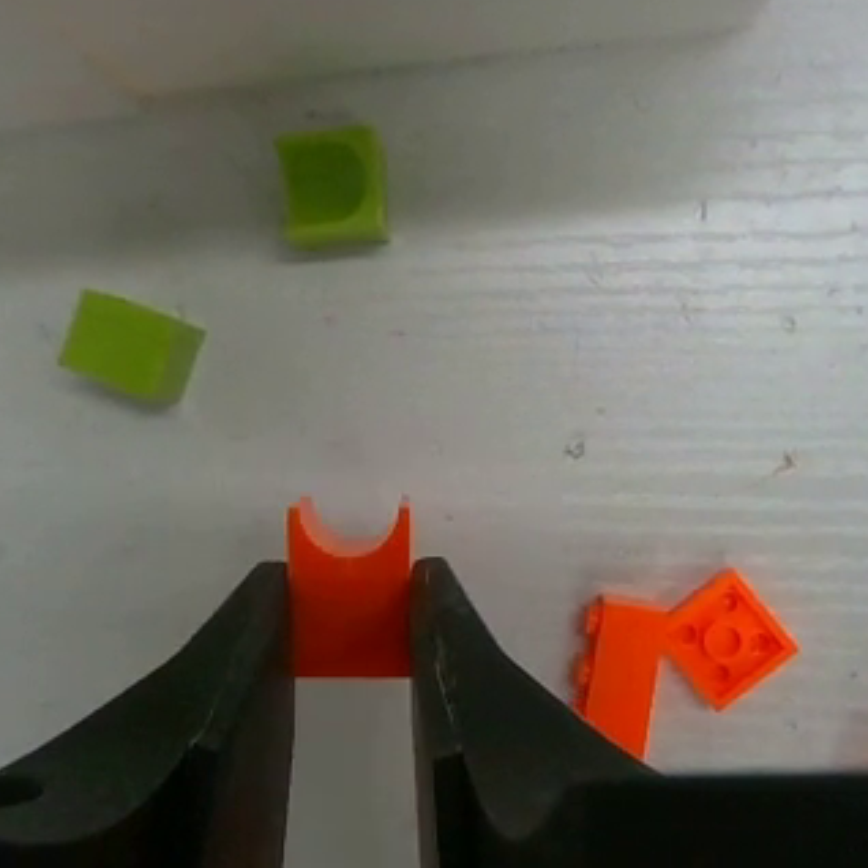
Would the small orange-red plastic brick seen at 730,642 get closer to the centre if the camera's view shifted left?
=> no
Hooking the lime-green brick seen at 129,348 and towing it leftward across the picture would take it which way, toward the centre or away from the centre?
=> away from the centre
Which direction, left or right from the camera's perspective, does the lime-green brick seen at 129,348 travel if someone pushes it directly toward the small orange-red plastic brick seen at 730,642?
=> right
